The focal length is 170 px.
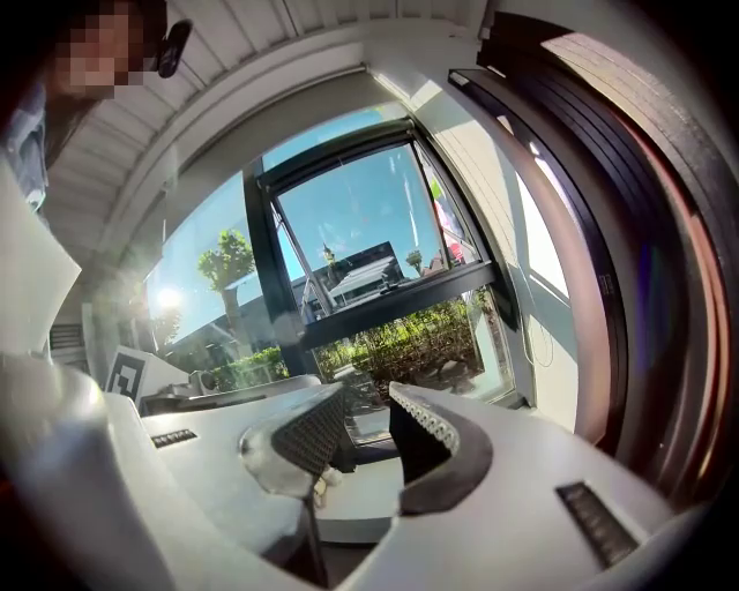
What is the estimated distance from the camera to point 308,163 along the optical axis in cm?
73.8

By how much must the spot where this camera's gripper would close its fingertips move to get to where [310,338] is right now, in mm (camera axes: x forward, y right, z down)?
(604, -247, 118)

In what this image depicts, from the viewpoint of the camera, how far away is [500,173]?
1.358 ft

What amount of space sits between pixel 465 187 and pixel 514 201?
0.840 ft

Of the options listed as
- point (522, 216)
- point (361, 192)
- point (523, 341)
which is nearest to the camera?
point (522, 216)

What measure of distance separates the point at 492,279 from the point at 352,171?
0.884 m

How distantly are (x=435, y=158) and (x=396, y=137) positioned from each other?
0.257 metres

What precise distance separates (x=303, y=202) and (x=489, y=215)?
0.917 metres

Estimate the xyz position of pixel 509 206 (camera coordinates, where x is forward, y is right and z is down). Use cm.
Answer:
(44.5, 46.3, -30.7)

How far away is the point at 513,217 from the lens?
45.3cm

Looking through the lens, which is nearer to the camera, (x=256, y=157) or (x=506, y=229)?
(x=506, y=229)

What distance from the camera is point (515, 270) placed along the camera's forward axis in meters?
0.539

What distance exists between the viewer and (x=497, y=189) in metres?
0.464

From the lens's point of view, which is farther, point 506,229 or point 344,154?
point 344,154

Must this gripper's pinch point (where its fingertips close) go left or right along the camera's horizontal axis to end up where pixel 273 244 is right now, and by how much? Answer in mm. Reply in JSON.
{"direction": "left", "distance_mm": 437}

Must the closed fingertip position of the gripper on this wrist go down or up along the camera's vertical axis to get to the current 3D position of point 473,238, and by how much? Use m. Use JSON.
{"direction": "up", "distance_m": 0.299}

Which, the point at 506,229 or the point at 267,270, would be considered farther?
the point at 267,270

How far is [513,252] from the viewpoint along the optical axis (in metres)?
0.518

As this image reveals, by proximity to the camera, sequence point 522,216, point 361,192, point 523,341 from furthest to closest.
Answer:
point 361,192, point 523,341, point 522,216

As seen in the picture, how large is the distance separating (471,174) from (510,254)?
349 mm

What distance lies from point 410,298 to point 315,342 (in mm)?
431

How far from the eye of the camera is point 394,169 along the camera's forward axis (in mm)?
824

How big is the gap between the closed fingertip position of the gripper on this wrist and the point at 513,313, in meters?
0.766

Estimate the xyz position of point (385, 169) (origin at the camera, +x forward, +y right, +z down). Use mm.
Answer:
(825, 84, -710)

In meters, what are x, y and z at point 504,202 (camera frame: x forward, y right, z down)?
(0.462, 0.457, -0.327)

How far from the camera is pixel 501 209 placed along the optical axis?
0.488 m

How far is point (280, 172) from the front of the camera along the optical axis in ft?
2.434
